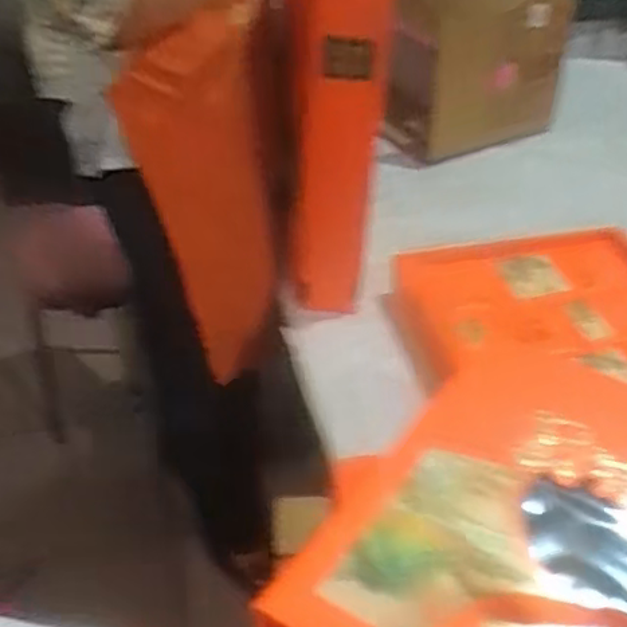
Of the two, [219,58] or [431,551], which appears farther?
[219,58]

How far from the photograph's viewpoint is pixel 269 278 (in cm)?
123.0

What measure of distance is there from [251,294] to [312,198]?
191mm

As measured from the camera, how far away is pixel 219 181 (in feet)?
3.75

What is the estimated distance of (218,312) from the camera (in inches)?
49.03

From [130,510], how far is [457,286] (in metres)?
0.97

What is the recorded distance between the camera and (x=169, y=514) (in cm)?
169.6

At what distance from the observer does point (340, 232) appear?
3.878ft

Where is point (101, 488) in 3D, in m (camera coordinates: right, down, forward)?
(-0.483, 0.406, 1.816)

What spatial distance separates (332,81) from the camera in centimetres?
100.0

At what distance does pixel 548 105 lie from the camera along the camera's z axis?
175.1 cm

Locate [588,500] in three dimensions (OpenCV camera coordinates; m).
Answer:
(0.240, 0.162, 0.637)

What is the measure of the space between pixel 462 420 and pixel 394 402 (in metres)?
0.43

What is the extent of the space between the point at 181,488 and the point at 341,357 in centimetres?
73.5

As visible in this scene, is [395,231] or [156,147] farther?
[395,231]

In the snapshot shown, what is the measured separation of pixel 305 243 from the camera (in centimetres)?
120.1

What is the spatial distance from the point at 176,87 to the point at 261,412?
759 mm

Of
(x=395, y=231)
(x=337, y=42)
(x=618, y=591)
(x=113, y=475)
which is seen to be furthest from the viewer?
(x=113, y=475)

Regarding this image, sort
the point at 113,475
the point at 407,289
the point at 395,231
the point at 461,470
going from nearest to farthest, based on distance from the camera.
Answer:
the point at 461,470 < the point at 407,289 < the point at 395,231 < the point at 113,475

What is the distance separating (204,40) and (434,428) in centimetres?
56.1

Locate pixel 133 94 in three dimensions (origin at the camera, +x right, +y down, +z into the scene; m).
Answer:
(-0.225, -0.275, 1.072)

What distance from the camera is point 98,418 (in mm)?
1888

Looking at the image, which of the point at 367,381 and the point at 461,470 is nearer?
the point at 461,470
